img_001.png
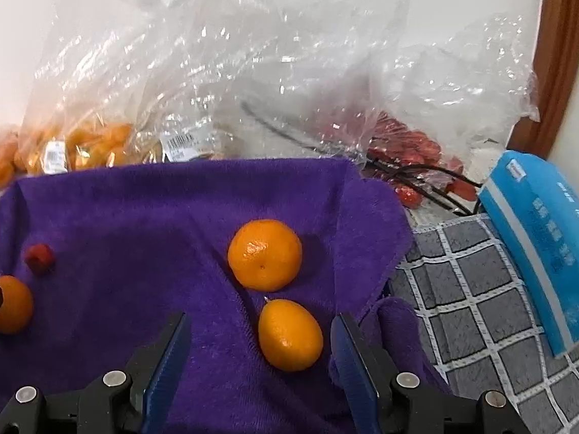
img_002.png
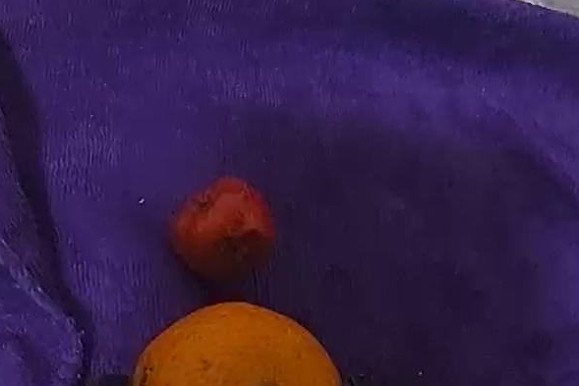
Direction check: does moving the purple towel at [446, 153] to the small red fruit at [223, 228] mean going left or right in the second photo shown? left
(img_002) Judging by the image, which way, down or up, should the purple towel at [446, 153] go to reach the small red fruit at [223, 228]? down
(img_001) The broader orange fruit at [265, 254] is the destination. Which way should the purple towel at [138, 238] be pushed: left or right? right
